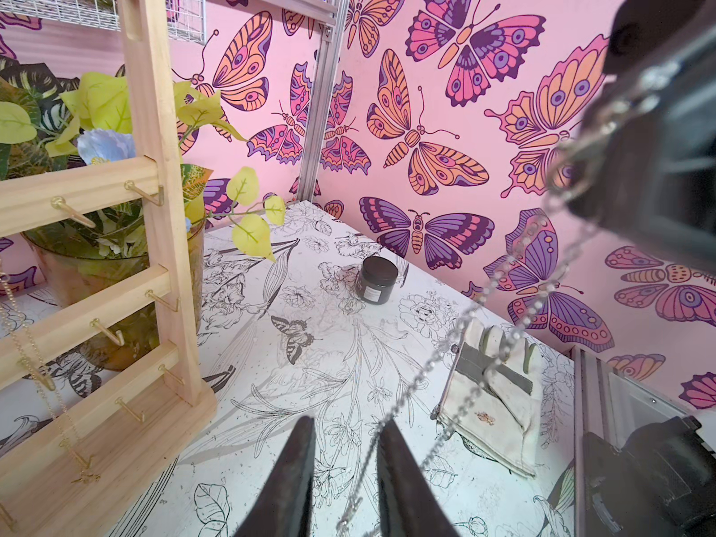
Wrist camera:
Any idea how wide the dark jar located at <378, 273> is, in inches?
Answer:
It's about 2.6 in across.
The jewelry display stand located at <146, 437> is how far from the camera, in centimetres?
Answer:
Roughly 30.8 cm from the viewpoint.
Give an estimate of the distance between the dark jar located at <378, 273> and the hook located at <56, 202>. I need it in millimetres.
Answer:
450 mm or so.
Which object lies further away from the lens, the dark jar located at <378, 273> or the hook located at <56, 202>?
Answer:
The dark jar lies farther out.
